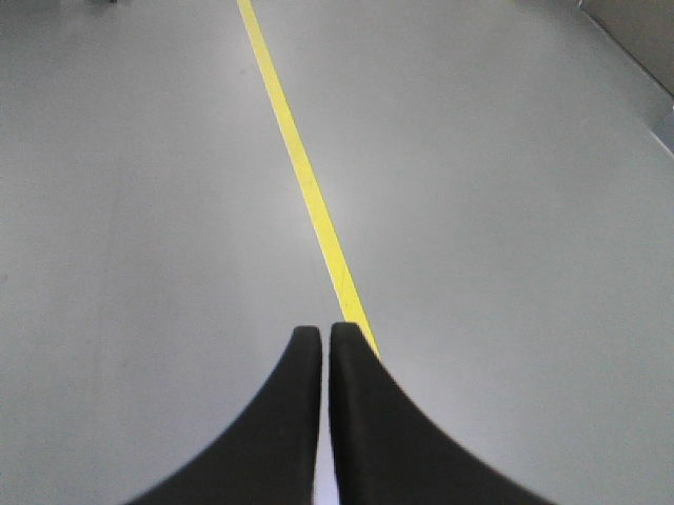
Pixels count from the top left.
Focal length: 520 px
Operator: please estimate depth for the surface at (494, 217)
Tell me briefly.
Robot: About 1.61 m from the camera.
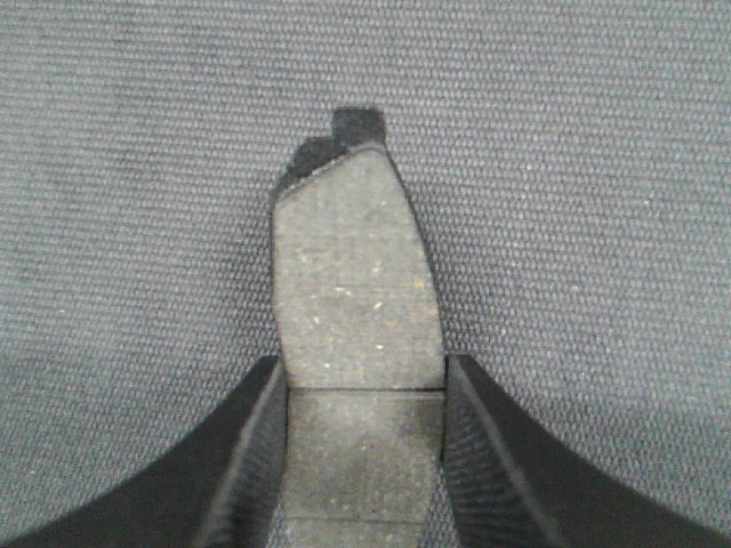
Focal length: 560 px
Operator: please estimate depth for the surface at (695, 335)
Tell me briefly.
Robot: About 0.14 m from the camera.
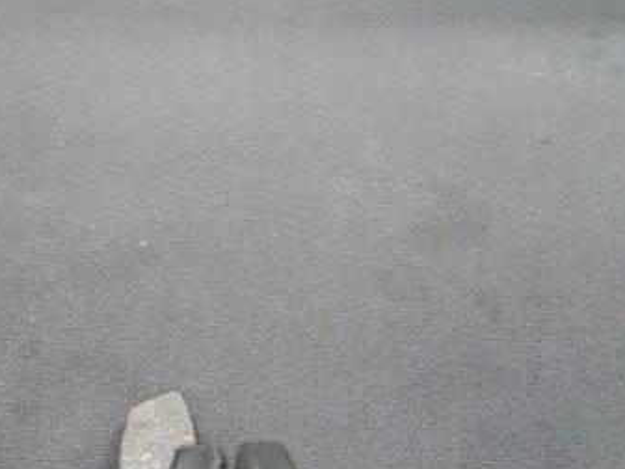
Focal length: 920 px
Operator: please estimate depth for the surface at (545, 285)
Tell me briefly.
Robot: About 0.48 m from the camera.
